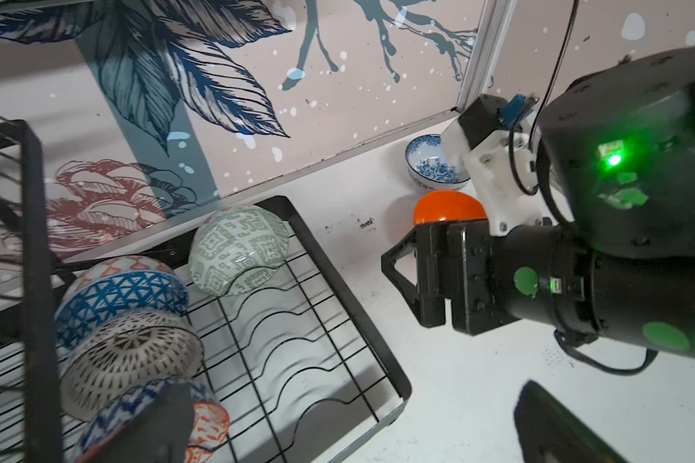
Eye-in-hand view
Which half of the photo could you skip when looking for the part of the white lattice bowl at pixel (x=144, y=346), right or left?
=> right
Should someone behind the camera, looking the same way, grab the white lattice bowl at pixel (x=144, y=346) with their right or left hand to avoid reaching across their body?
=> left
